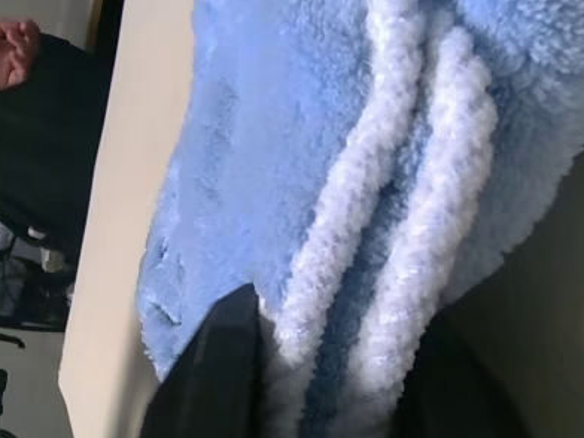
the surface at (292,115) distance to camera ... 0.128 m
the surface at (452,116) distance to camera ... 0.096 m
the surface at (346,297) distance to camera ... 0.103 m
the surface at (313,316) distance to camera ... 0.102 m
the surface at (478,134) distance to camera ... 0.095 m
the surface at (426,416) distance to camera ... 0.088 m
